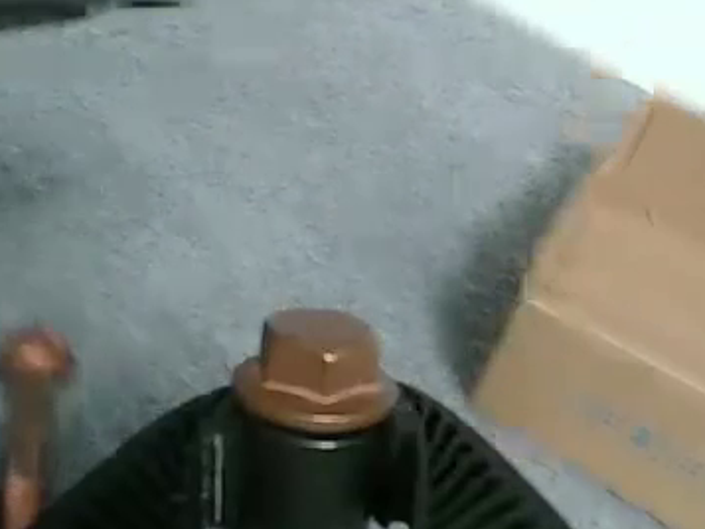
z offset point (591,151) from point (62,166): 8.9 cm.
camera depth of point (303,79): 37.1 cm.
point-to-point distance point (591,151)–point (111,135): 20.1 cm.
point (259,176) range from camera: 31.4 cm.
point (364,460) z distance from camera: 11.4 cm.
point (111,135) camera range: 31.2 cm.
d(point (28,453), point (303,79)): 20.7 cm.
